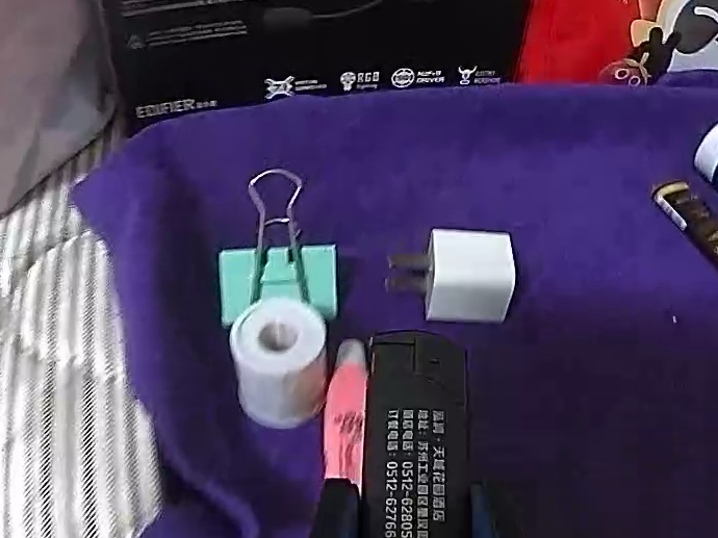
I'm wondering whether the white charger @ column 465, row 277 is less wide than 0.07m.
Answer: yes
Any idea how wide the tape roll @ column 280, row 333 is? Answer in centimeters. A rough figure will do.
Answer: 3cm
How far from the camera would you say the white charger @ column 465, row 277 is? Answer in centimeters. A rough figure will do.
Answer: 22cm
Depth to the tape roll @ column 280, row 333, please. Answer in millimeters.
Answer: 193mm
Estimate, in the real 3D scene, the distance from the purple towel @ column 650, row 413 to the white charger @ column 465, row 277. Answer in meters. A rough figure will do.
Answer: 0.08m
